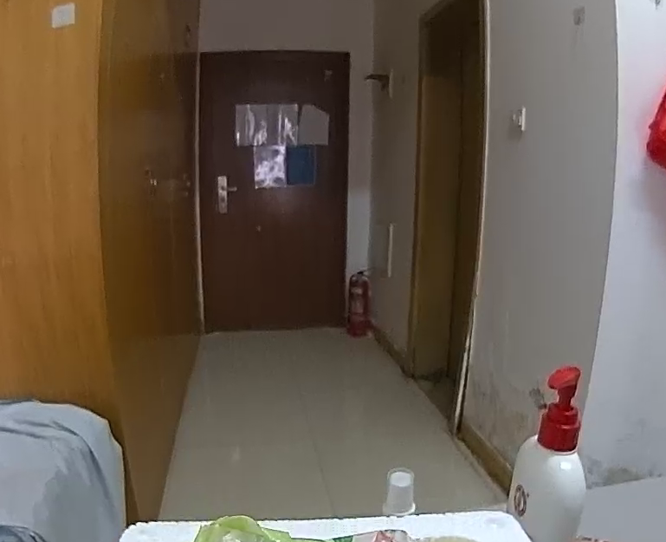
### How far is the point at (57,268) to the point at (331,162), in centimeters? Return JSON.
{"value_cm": 279.0}

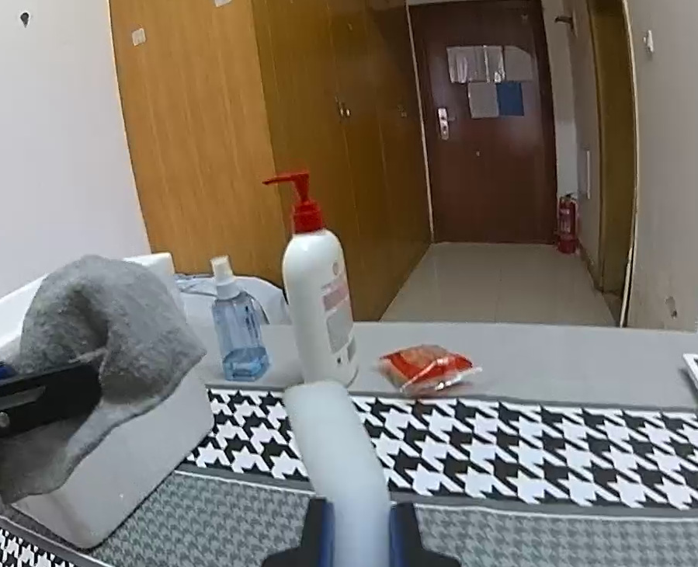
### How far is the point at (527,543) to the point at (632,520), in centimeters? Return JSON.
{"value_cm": 7.4}

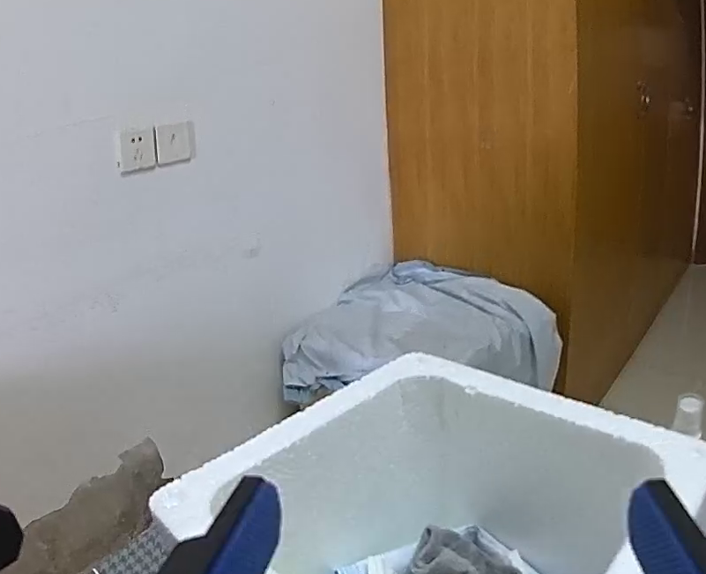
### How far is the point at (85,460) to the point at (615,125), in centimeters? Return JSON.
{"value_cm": 166.1}

